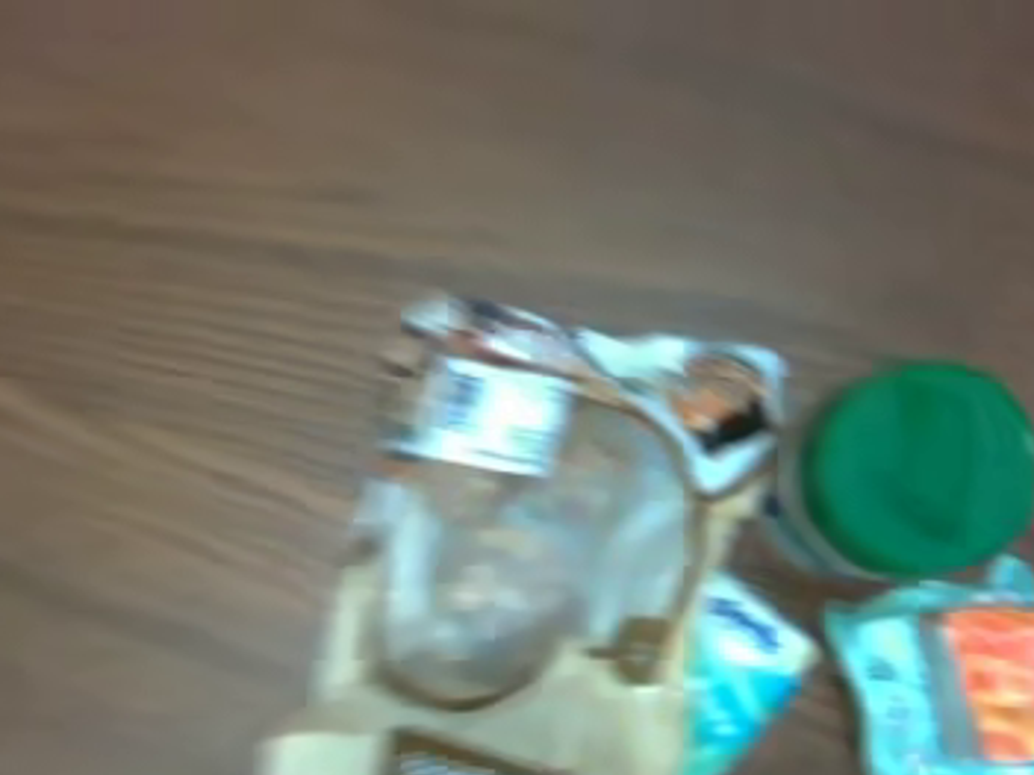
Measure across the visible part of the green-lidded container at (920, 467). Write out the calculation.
Physical span ≈ 6.4 cm
Edges: (904, 363), (904, 579)
Apparent span = 579 − 363 = 216 px
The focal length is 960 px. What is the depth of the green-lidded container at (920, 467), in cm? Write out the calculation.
Depth = focal length × physical span ÷ apparent span = 960 × 6.4 ÷ 216 = 28.4 cm
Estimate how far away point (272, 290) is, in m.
0.39
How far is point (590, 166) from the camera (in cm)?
38.4
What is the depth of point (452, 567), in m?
0.36
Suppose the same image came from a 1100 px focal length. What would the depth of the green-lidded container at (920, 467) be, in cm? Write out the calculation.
Depth = focal length × physical span ÷ apparent span = 1100 × 6.4 ÷ 216 = 32.6 cm
